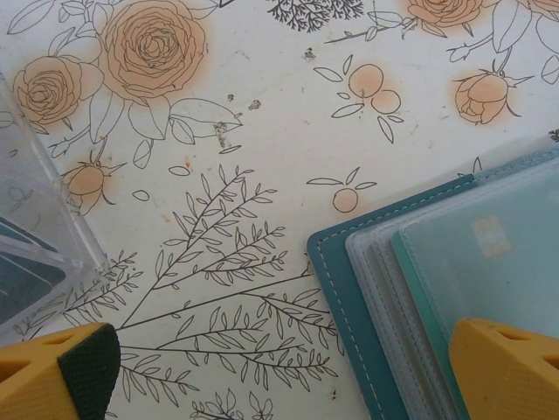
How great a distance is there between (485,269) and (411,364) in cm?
3.4

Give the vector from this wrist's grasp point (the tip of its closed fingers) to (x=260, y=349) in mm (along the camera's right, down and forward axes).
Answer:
(-7, 10, 17)

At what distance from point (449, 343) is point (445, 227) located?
0.106 ft

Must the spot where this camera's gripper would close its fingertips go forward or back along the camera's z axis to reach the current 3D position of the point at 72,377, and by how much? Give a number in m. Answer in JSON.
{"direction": "back", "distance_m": 0.017}

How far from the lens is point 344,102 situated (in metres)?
0.12

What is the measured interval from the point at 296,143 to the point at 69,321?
98 millimetres

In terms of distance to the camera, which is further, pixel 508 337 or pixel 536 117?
pixel 536 117

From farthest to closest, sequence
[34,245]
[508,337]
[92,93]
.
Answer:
[92,93] → [34,245] → [508,337]

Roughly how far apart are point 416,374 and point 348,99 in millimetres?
89

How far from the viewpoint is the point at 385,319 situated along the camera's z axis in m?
0.10

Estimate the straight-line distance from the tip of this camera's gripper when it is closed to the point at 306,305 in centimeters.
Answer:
2.0

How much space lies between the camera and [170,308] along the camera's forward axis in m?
0.11

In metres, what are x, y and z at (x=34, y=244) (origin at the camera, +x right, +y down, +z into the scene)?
(-0.071, 0.010, 0.101)

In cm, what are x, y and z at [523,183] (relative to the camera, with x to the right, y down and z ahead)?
(7.3, -0.8, 10.0)

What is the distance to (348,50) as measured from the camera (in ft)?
0.39

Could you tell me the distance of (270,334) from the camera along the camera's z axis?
111mm

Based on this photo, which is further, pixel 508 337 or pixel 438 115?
pixel 438 115

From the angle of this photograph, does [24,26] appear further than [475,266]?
Yes

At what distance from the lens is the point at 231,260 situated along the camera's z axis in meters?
0.11

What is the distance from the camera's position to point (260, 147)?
4.64 inches

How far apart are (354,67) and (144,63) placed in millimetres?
75

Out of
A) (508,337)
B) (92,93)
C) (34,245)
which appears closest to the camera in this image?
(508,337)

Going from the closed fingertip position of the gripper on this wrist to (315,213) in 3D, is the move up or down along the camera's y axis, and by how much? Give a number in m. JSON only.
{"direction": "up", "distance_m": 0.034}

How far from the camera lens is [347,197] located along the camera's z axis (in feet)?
0.38

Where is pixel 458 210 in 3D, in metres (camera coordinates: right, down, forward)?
(0.054, 0.000, 0.100)

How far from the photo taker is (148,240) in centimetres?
11.7

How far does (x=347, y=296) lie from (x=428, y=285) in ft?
0.08
